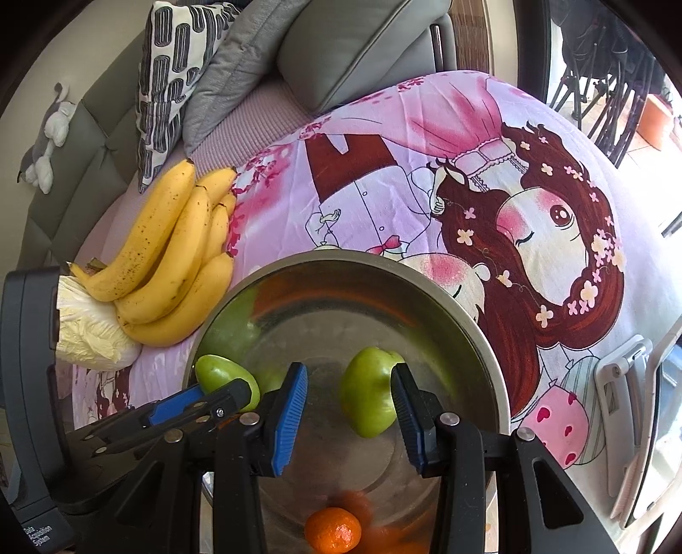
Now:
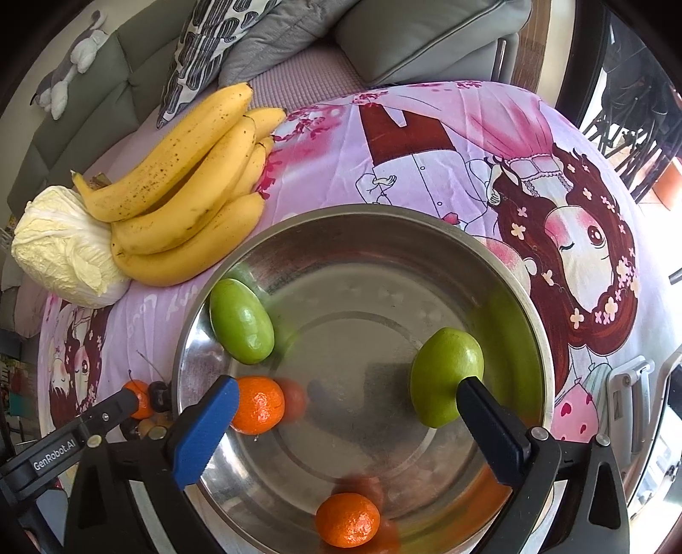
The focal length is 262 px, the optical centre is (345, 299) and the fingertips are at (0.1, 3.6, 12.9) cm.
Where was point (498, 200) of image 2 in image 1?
[442, 207]
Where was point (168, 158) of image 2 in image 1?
[140, 243]
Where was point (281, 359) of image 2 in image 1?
[265, 397]
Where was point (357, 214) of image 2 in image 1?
[297, 265]
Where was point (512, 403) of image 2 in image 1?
[473, 414]
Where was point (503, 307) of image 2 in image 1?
[445, 327]
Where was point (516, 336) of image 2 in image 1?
[463, 352]
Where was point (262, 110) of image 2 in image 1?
[214, 173]
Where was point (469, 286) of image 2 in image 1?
[411, 309]
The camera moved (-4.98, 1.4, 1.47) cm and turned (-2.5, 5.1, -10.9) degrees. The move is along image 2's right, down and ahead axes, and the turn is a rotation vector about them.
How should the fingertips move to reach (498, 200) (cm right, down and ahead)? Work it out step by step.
Same point in image 1: (442, 207)
Lens distortion: too large to triangulate
Estimated depth ≈ 17.0 cm
Right of the camera ≈ 12.0 cm
Down from the camera ≈ -7.8 cm
From the fingertips = (right, down, depth) − fingertips = (12.0, -7.8, 17.0) − (0.1, 3.6, 12.9) = (11.9, -11.4, 4.1) cm
Between the fingers? no
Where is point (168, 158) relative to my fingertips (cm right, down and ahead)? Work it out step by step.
Same point in image 1: (140, 243)
Lens distortion: too large to triangulate
Estimated depth ≈ 14.2 cm
Right of the camera ≈ -13.4 cm
Down from the camera ≈ -10.6 cm
From the fingertips = (right, down, depth) − fingertips = (-13.4, -10.6, 14.2) − (0.1, 3.6, 12.9) = (-13.5, -14.2, 1.3) cm
Between the fingers? no
